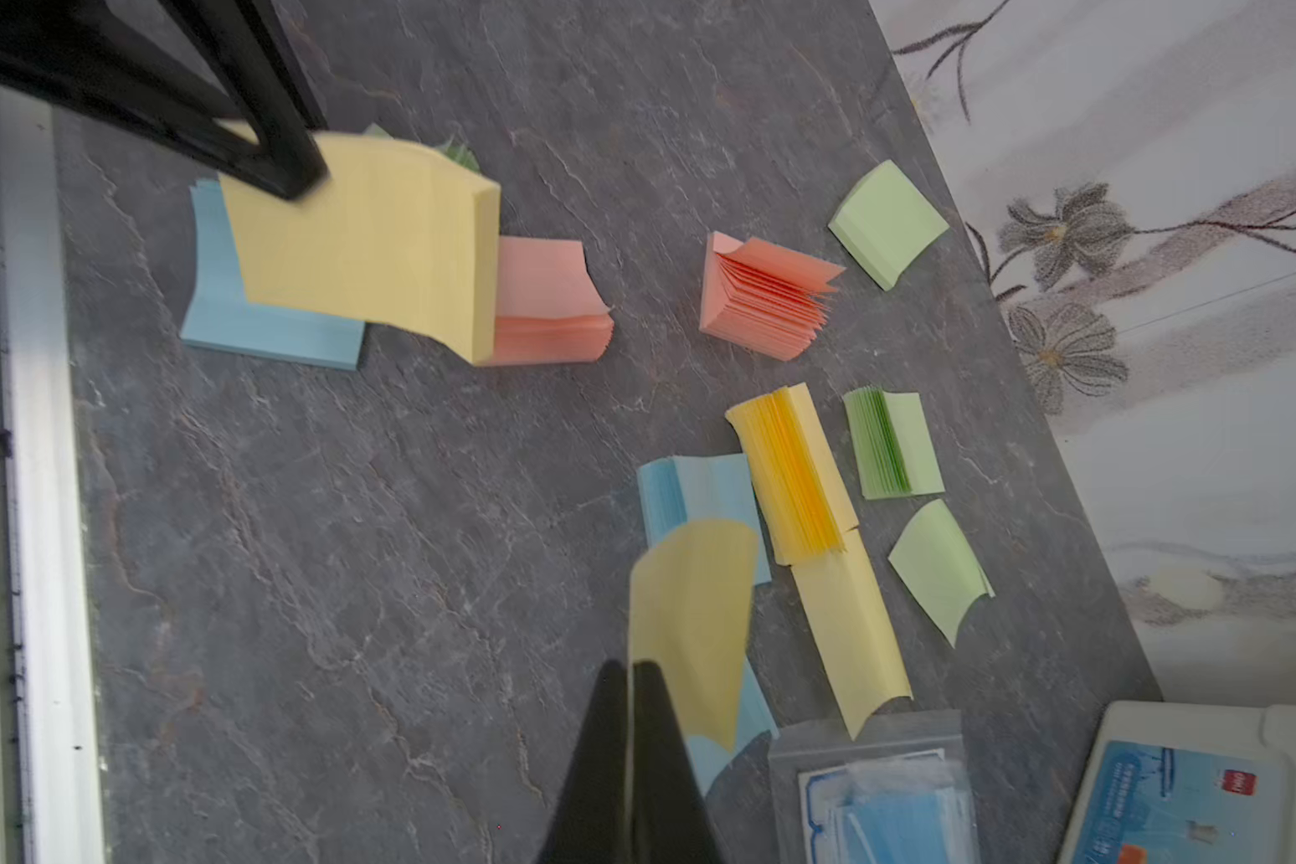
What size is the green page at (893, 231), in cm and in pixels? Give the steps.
Real size ~ 8.1 cm
Edge pixels: (853, 188), (916, 256)
Size in the image = sqrt((916 - 853)**2 + (256 - 188)**2) = 93 px
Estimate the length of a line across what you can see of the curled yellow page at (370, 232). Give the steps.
Real size ~ 8.6 cm
Edge pixels: (224, 192), (496, 267)
Size in the image = sqrt((496 - 224)**2 + (267 - 192)**2) = 282 px
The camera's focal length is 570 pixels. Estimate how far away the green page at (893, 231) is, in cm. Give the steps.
Depth = focal length * real size / size in the image = 570 * 8.1 / 93 = 49.6 cm
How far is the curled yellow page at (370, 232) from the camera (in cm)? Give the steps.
Depth = focal length * real size / size in the image = 570 * 8.6 / 282 = 17.4 cm
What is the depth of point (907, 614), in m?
0.421
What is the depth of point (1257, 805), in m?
0.342
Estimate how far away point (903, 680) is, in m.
0.385
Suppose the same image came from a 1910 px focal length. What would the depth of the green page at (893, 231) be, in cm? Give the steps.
Depth = focal length * real size / size in the image = 1910 * 8.1 / 93 = 166.4 cm
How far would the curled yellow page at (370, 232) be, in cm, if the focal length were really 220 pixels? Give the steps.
Depth = focal length * real size / size in the image = 220 * 8.6 / 282 = 6.7 cm
